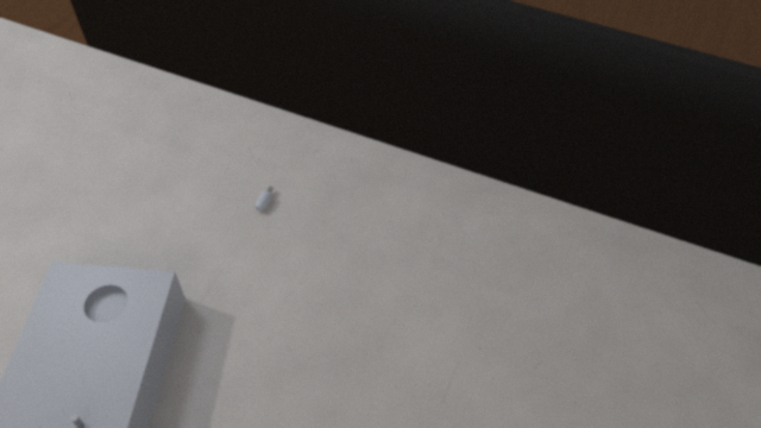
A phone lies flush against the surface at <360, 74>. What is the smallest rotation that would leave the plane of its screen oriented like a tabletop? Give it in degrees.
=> 90
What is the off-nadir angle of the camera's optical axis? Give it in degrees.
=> 37
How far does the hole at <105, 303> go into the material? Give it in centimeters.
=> 0.9
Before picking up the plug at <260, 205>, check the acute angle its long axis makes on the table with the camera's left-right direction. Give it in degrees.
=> 69
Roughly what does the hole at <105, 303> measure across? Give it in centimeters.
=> 3.9
